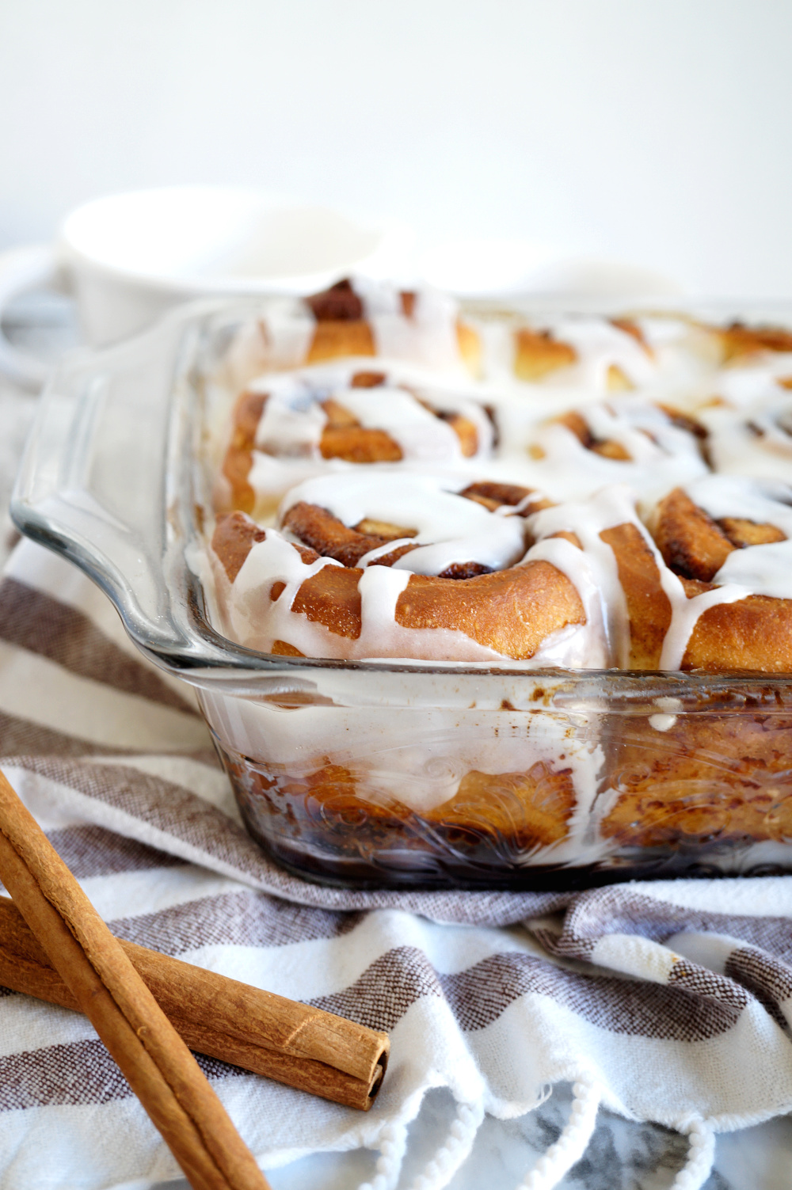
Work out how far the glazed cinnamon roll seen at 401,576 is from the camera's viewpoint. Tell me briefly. Its depth is about 12.4 inches.
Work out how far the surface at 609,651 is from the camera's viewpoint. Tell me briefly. Its depth is about 13.0 inches.
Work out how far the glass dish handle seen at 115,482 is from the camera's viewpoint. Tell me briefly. Its depth is about 14.5 inches.
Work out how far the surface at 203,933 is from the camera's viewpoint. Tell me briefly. Its depth is about 12.5 inches.
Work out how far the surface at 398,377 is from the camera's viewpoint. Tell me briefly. Its depth is about 16.5 inches.
